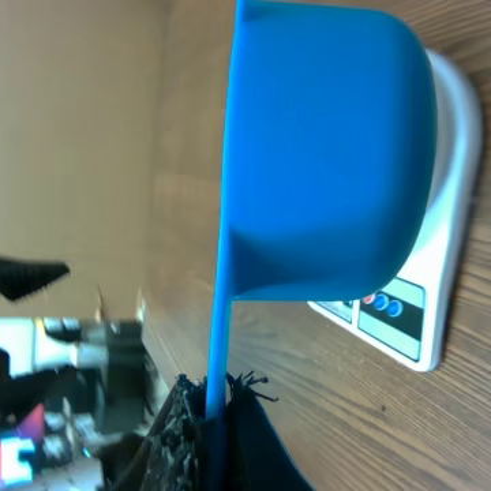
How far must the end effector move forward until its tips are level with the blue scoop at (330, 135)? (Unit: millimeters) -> 28 millimeters
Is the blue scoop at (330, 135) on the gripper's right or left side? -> right
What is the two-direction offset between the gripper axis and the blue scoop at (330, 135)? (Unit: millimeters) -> 24 millimeters to the right, 52 millimeters up
